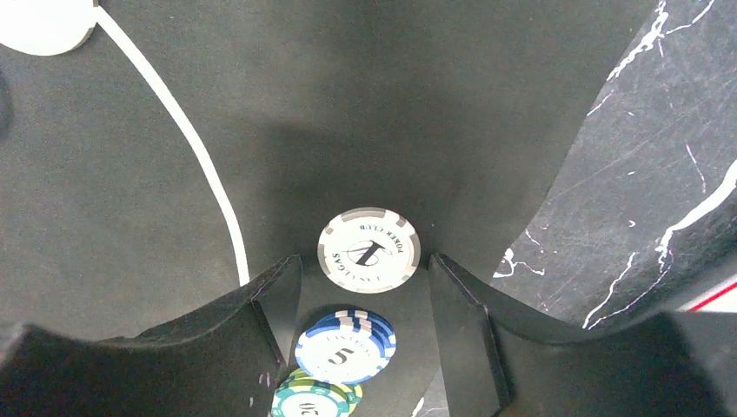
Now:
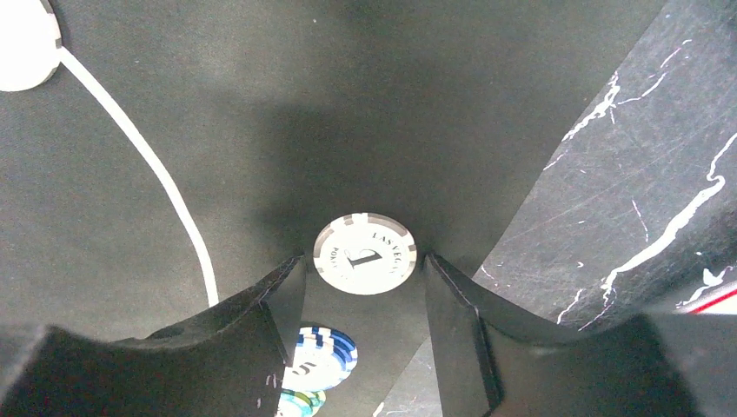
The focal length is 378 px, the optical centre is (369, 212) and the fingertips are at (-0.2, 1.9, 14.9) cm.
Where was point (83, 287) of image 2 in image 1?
[113, 273]
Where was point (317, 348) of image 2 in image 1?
[355, 332]
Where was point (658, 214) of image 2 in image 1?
[715, 159]
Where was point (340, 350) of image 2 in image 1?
[378, 334]
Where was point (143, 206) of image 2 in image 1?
[175, 177]
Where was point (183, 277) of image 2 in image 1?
[214, 257]
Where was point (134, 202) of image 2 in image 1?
[165, 173]
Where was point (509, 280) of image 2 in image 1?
[556, 245]
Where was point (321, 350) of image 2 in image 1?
[358, 334]
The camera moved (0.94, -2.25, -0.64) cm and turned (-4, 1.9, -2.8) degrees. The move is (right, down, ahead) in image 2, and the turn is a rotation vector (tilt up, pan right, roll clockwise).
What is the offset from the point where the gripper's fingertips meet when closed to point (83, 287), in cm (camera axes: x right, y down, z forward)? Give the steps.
In image 1: (113, 273)
Lens distortion: small
Corrected for the turn = (113, 273) rotated by (4, -1.9, 2.8) degrees = (94, 234)
Parallax in y = 234 − 287 = -53 px
Pixels from centre = 234 − 212 = 22 px
Depth = (focal length × move down − pixels from centre × move ahead) / parallax = (378 × (-2.25) − 22 × (-0.64)) / (-53) = (-850.5 − (-14.08)) / (-53) = -836.42 / (-53) = 15.8 cm
Right of the camera ≈ -12.1 cm
Down from the camera ≈ 3.2 cm
From the fingertips = (right, down, depth) − fingertips = (-12.1, 3.2, 15.8) − (-0.2, 1.9, 14.9) = (-11.9, 1.3, 0.9) cm
Would the fingertips close on that exact spot? no
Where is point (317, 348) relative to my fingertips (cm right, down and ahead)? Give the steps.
In image 1: (355, 332)
Lens distortion: small
Corrected for the turn = (355, 332) rotated by (4, -1.9, 2.8) degrees = (338, 303)
Parallax in y = 303 − 348 = -45 px
Pixels from centre = 303 − 212 = 91 px
Depth = (focal length × move down − pixels from centre × move ahead) / parallax = (378 × (-2.25) − 91 × (-0.64)) / (-45) = (-850.5 − (-58.24)) / (-45) = -792.26 / (-45) = 17.6 cm
Right of the camera = (x − centre x) × depth / focal length = (317 − 369) × 17.6 / 378 = -2.4 cm
Down from the camera = (y − centre y) × depth / focal length = (348 − 212) × 17.6 / 378 = 6.3 cm
From the fingertips = (right, down, depth) − fingertips = (-2.4, 6.3, 17.6) − (-0.2, 1.9, 14.9) = (-2.2, 4.4, 2.7) cm
Would the fingertips close on that exact spot? no
